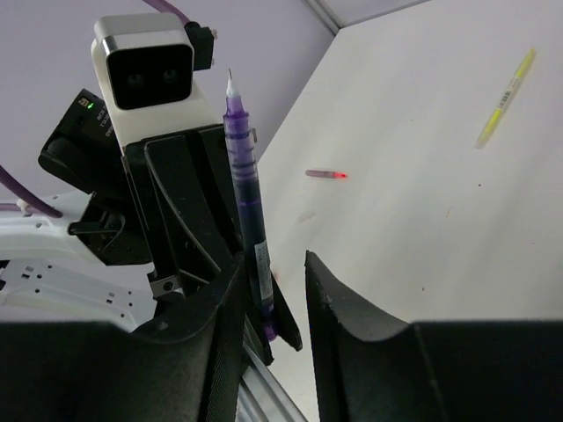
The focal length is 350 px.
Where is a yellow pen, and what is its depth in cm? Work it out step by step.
Location: (491, 125)
Opposite edges: (478, 148), (534, 50)
Size in the image = √((534 − 478)² + (148 − 50)²) = 113 px
Physical size ≈ 14.5 cm
Distance from the camera = focal length × physical size / size in the image = 350 × 14.5 / 113 = 44.9 cm
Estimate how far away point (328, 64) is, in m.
0.82
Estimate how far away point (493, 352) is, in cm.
3.3
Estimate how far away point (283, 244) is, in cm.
61.1
